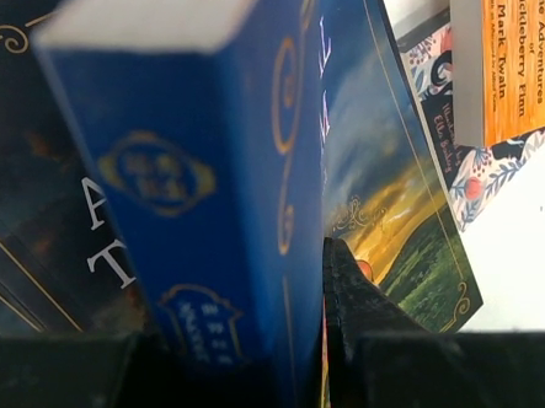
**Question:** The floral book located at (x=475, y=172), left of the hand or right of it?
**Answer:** Right.

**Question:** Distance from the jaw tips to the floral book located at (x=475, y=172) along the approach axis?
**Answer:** ~12.9 centimetres.

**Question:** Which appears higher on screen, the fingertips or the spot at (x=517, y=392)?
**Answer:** The fingertips.

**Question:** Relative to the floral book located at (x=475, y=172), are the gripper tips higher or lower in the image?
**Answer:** Lower.

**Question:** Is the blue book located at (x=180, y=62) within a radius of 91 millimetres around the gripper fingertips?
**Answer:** No.

